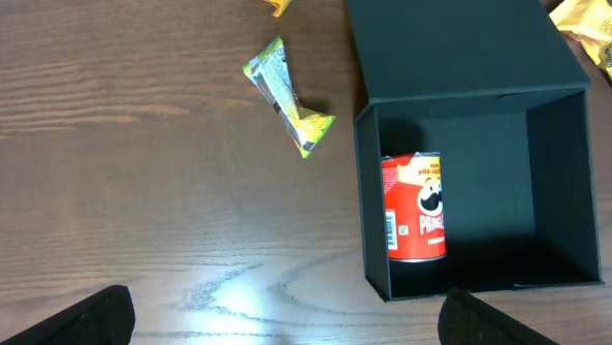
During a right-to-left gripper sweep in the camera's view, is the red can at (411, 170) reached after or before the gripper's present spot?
before
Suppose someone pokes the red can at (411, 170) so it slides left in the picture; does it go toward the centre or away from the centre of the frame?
toward the centre
